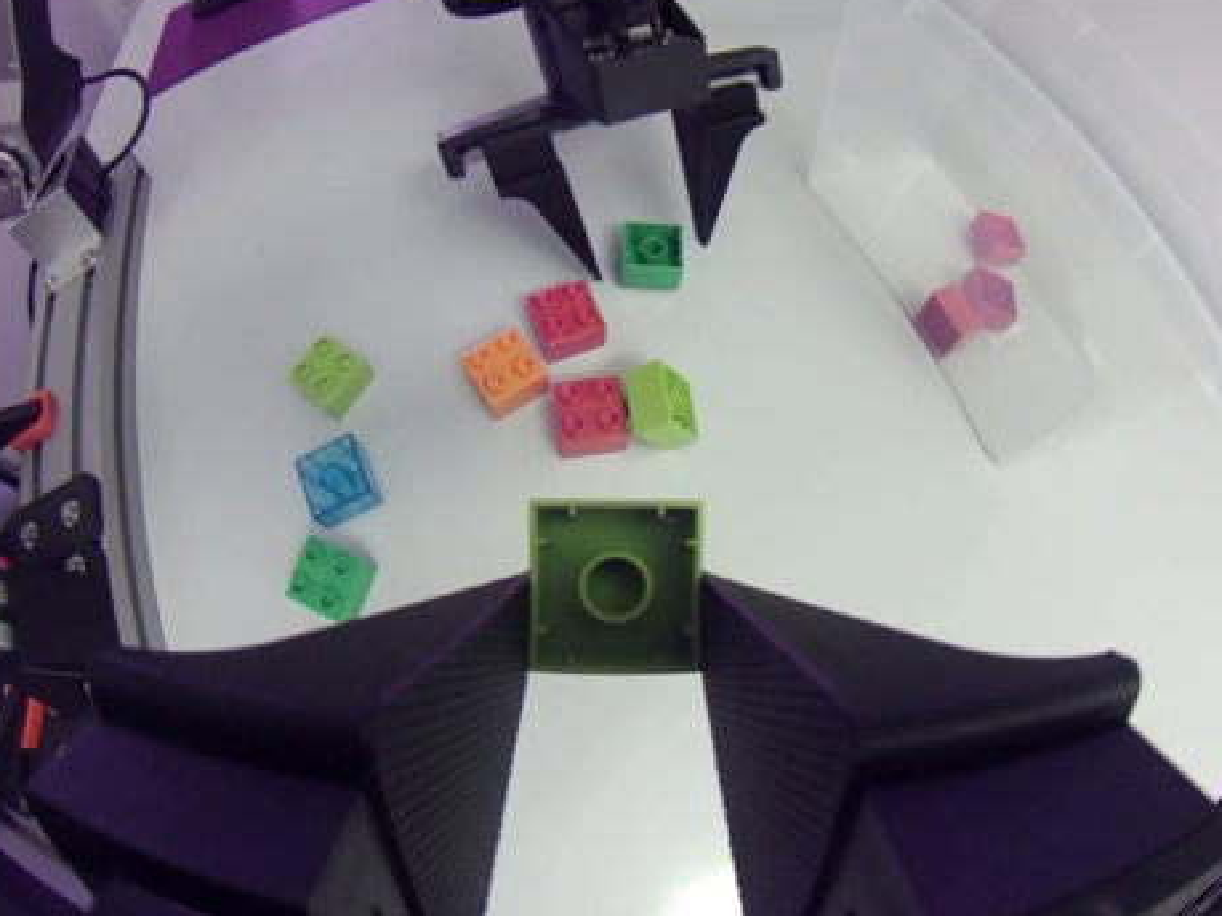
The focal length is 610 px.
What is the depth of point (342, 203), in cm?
34.1
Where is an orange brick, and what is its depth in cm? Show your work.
Location: (501, 366)
Opposite edges: (487, 339), (525, 404)
Span in the image = √((525 − 487)² + (404 − 339)²) = 75 px
Physical span ≈ 3.7 cm
Distance = focal length × physical span / span in the image = 610 × 3.7 / 75 = 30.1 cm
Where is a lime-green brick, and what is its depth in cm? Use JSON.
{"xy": [331, 376], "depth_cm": 27.5}
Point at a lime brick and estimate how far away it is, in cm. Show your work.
Location: (613, 549)
Opposite edges: (616, 501), (616, 672)
Span in the image = 672 − 501 = 171 px
Physical span ≈ 3.0 cm
Distance = focal length × physical span / span in the image = 610 × 3.0 / 171 = 10.7 cm
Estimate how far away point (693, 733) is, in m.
0.244
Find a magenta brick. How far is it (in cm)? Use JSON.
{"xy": [986, 288], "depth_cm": 25.6}
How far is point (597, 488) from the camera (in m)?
0.284
